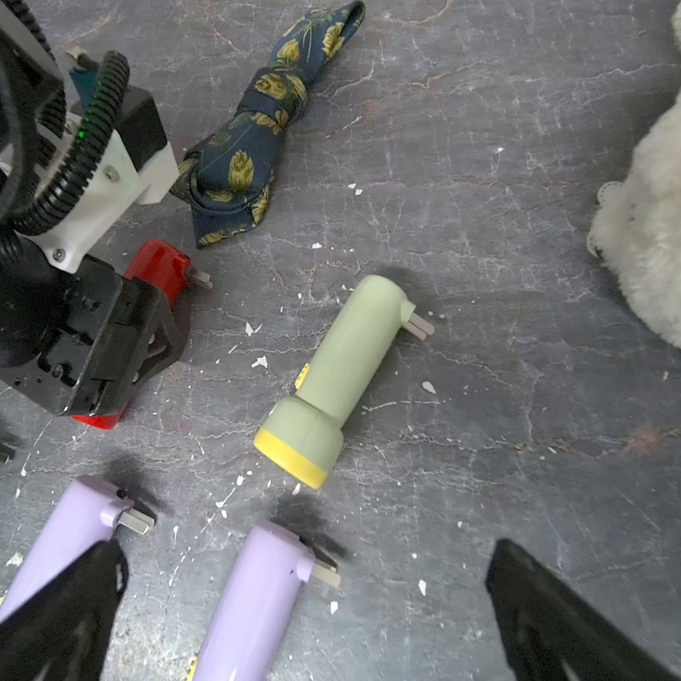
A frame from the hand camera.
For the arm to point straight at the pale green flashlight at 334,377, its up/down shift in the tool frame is 25mm down.
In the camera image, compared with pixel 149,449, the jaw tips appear lower.
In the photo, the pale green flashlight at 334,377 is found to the right of the gripper.
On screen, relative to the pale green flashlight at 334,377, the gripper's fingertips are lower.
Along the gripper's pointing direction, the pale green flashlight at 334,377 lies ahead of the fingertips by 120mm.
